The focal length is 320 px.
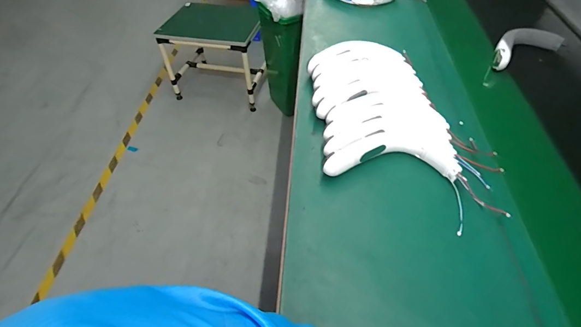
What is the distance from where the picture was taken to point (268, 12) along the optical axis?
1328 mm

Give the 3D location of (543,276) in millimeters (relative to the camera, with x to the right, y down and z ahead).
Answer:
(364, 163, 462)

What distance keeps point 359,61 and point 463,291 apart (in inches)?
20.44

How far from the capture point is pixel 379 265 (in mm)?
514

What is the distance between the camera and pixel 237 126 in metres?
1.77

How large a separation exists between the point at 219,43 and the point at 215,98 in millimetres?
383

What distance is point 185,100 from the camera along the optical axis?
1883mm

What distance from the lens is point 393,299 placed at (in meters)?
0.49

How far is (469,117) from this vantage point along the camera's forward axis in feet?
2.25

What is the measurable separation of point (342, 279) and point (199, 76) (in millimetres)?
1710

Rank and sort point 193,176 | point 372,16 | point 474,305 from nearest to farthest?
point 474,305 < point 372,16 < point 193,176

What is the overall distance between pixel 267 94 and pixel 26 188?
131.0 cm

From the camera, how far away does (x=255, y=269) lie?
127.7cm

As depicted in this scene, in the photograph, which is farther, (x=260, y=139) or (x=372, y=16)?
(x=260, y=139)

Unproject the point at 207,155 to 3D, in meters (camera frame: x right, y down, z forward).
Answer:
(-0.427, -0.044, 1.657)

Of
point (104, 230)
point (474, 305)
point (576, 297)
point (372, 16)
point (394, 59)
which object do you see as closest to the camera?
point (474, 305)

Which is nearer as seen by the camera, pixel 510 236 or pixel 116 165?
pixel 510 236

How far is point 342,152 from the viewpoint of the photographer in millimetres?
570

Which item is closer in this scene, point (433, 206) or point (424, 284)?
point (424, 284)

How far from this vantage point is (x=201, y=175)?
1587 mm

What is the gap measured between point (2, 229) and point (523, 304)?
1729 millimetres

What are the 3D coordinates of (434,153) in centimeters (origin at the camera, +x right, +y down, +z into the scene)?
(26.3, -1.7, 58.7)

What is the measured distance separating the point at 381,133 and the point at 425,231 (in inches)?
7.63
